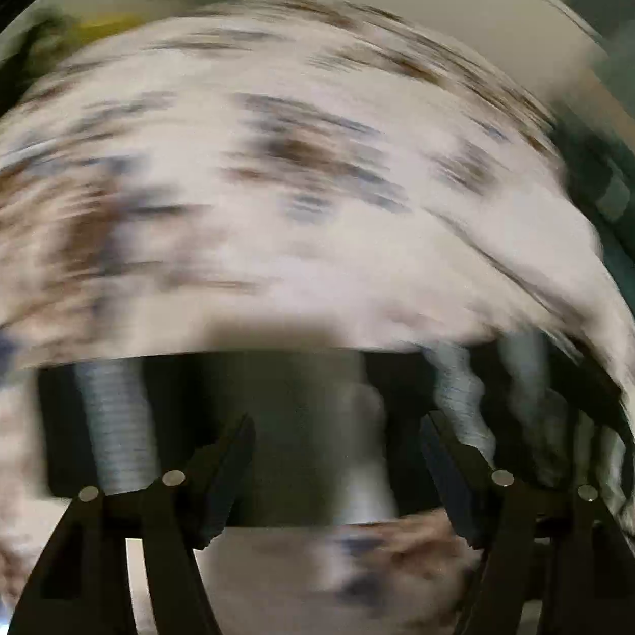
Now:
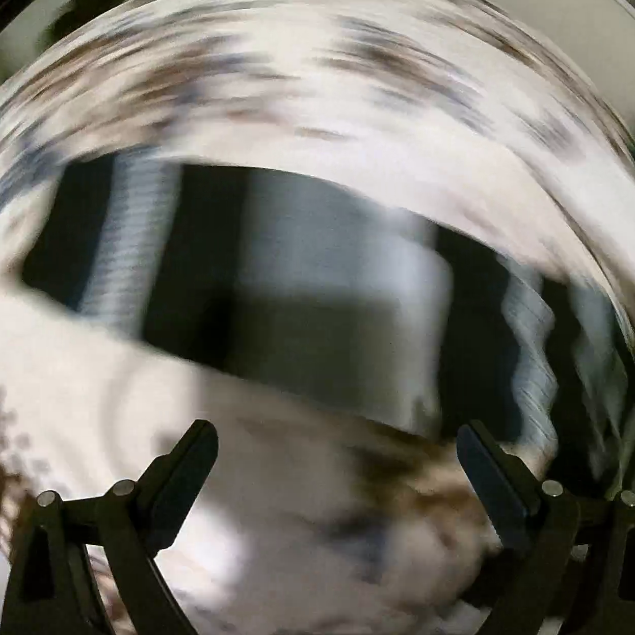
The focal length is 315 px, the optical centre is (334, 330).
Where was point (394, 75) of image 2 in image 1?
[302, 169]
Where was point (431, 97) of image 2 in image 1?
[342, 184]
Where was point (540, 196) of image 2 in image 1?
[464, 254]
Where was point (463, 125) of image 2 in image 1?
[378, 207]
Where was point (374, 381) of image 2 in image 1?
[341, 494]
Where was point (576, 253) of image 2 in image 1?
[505, 297]
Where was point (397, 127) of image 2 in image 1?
[314, 244]
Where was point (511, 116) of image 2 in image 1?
[426, 167]
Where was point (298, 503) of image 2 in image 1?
[310, 584]
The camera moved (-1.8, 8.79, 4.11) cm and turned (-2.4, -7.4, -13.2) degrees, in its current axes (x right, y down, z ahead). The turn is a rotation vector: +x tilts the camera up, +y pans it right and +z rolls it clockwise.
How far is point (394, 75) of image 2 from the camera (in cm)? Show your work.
In image 1: (302, 169)
Lens distortion: too large to triangulate
Estimated depth ≈ 23.8 cm
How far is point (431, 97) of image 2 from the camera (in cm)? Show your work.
In image 1: (342, 184)
Lens distortion: too large to triangulate
Estimated depth ≈ 24.6 cm
